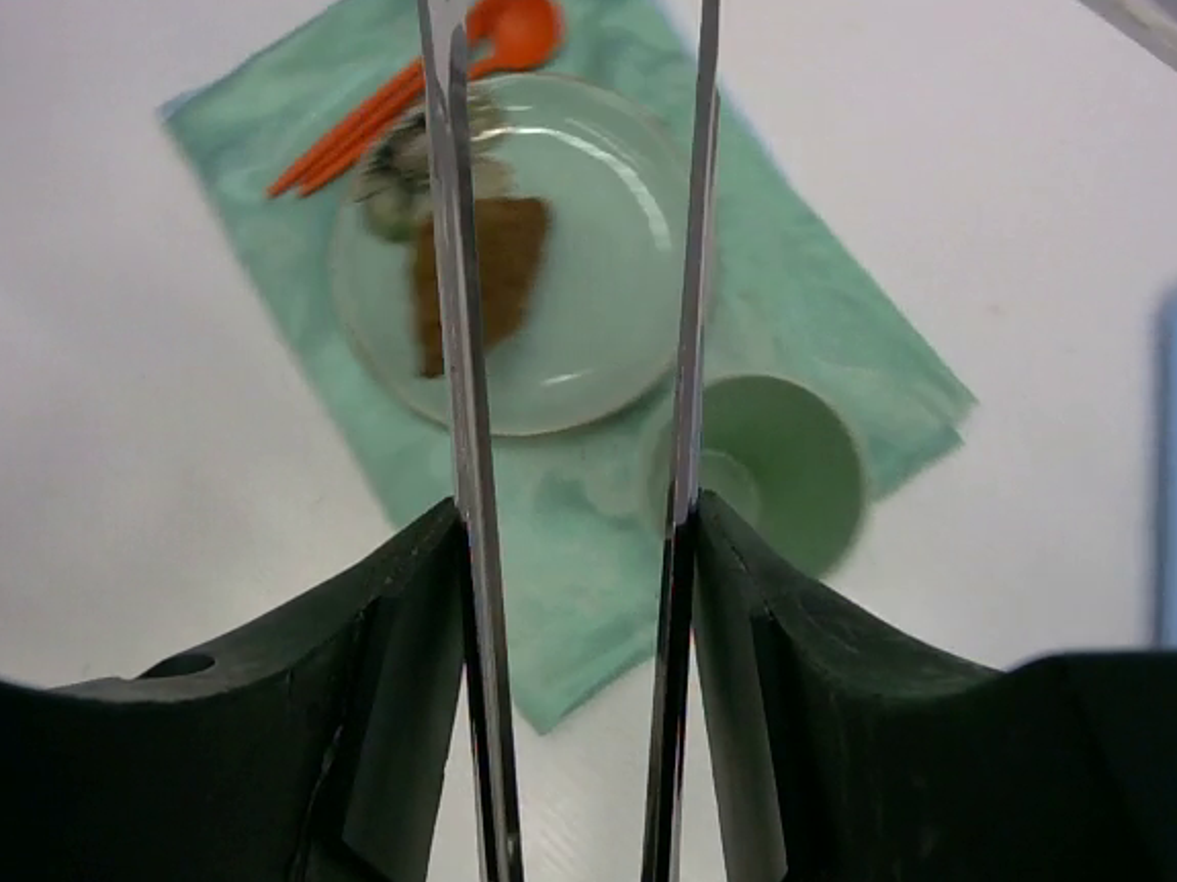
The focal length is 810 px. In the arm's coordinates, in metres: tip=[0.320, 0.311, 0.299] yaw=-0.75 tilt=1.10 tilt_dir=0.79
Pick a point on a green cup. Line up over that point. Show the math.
Green cup: pixel (780, 451)
Where the gripper would land: (577, 562)
Error right in the picture ≈ 0.090 m
Error up in the picture ≈ 0.046 m
Picture right, in the arm's axes = (cos(yaw), sin(yaw)) = (cos(-0.75), sin(-0.75)) = (0.732, -0.682)
Picture up, in the arm's axes = (-sin(yaw), cos(yaw)) = (0.682, 0.732)
Move = error right * picture right + error up * picture up = 0.090 * (0.732, -0.682) + 0.046 * (0.682, 0.732) = (0.097, -0.028) m
Target = tip + move = (0.320, 0.311) + (0.097, -0.028) = (0.417, 0.283) m
Length of the move = sqrt(0.097^2 + (-0.028)^2) = 0.101 m
Lined up before the move (within 0.02 m)? 0.101 >= 0.02, so no
